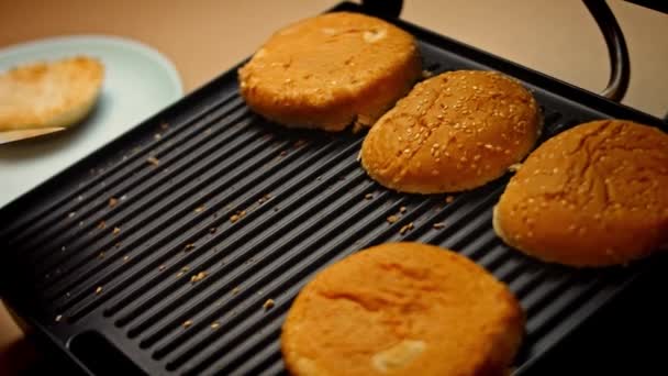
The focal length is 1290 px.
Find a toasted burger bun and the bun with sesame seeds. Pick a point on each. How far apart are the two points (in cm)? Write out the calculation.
Toasted burger bun: pixel (331, 72), depth ≈ 75.1 cm
Bun with sesame seeds: pixel (452, 134), depth ≈ 69.2 cm
Difference in the image plane ≈ 7.6 cm
Depth difference = 75.1 - 69.2 = 5.9 cm
Straight-line distance = √(difference in the image plane² + depth difference²) = √(7.6² + 5.9²) = 9.6 cm
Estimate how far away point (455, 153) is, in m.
0.683
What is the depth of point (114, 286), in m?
0.695
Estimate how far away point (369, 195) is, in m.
0.703
